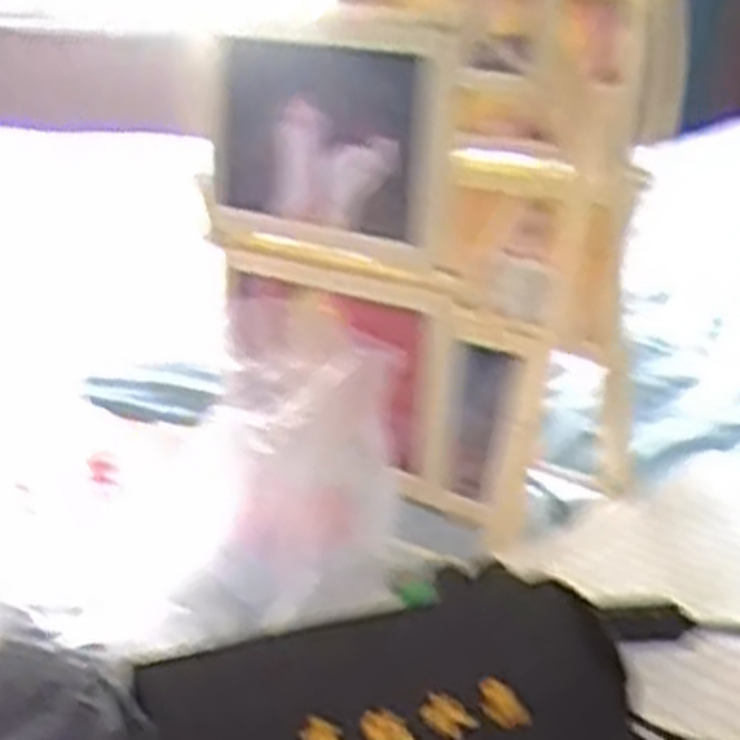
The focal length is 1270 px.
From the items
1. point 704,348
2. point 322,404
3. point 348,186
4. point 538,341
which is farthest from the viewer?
point 704,348

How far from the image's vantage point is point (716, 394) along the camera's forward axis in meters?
0.765

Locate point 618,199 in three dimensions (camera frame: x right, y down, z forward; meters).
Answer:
(0.113, -0.077, 0.585)

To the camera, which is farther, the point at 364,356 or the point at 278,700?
the point at 364,356

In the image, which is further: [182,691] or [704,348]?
[704,348]

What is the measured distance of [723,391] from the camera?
2.532 feet

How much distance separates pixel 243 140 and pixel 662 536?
249 millimetres

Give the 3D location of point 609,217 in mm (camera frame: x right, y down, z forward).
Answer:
(109, -70, 587)

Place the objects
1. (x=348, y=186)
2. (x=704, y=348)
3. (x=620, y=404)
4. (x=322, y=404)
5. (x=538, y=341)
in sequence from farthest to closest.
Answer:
(x=704, y=348), (x=620, y=404), (x=538, y=341), (x=348, y=186), (x=322, y=404)

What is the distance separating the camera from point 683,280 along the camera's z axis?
3.196ft

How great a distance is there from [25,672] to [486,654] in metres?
0.138

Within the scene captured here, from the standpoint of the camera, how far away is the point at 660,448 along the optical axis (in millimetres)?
689

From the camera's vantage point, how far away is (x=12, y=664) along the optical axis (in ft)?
1.187

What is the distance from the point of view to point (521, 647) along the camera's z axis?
39.9cm

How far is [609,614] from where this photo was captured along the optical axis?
45.8cm

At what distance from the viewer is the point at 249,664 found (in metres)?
0.357

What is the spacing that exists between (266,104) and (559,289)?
6.26 inches

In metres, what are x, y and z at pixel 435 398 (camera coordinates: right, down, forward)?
(0.028, 0.012, 0.554)

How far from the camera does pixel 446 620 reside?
15.19 inches

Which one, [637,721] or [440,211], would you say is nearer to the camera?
[637,721]

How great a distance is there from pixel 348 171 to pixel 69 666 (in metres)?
0.236

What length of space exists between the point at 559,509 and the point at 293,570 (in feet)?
0.754
